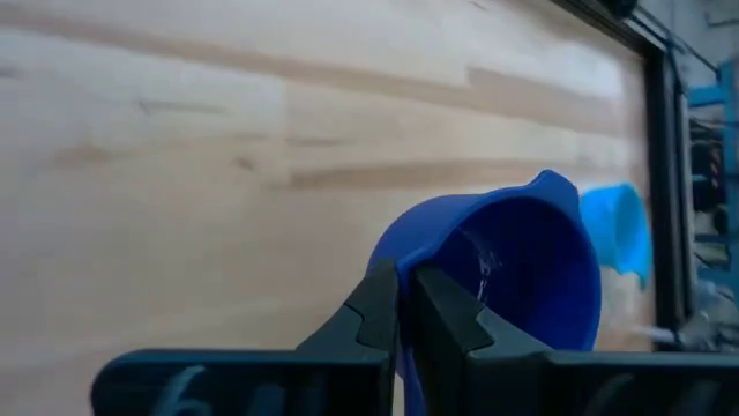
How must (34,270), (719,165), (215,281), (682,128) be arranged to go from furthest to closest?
1. (719,165)
2. (682,128)
3. (215,281)
4. (34,270)

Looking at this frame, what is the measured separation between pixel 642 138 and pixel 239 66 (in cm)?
44.0

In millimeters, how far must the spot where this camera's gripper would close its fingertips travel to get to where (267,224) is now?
57

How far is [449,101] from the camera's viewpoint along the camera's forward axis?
20.2 centimetres

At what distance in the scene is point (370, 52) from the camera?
0.548 ft

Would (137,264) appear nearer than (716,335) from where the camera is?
Yes

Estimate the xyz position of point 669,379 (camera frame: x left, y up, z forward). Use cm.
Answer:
(-2.9, -1.6, 3.6)

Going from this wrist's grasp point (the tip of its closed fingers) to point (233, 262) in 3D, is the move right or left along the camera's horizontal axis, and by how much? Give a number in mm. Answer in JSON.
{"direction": "left", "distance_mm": 58}

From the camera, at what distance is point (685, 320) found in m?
0.420

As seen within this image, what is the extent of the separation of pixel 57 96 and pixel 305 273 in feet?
0.305

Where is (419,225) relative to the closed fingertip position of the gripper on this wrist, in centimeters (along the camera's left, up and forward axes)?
(-0.4, 1.5, 0.4)

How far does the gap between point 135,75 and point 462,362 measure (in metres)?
0.119

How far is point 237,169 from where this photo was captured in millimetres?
130

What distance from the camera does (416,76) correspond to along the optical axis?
186 millimetres

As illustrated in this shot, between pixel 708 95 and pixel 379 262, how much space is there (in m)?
1.601

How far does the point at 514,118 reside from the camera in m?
0.242

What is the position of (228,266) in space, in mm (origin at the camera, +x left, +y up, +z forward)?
(49, -19, 128)

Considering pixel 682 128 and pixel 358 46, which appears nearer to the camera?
pixel 358 46

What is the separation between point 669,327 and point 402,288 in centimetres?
47.6

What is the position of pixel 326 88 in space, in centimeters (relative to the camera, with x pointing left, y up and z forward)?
(1.9, 5.0, 15.3)

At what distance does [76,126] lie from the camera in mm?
102

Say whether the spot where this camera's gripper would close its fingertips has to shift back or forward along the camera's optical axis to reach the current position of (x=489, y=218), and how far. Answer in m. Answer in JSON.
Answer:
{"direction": "forward", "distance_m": 0.028}

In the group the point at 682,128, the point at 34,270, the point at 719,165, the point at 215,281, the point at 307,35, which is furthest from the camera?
the point at 719,165

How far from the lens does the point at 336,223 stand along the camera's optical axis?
0.156m

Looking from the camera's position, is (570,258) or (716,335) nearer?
(570,258)

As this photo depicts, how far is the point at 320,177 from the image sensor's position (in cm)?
15.1

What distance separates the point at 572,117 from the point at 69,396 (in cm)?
33.6
